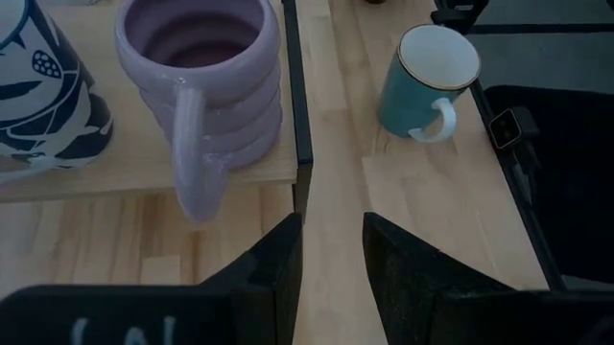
Relative to my fingers, the blue mug near (434, 71) is on my right.
Relative to my fingers, the purple ridged mug near (199, 44) is on my left.
Relative to my fingers, the white handle near (442, 104) is on my right.
To be level with the blue mug near (434, 71), the gripper must still advance 10 in.
In the gripper's camera frame, the direction toward the purple ridged mug near (199, 44) is up.
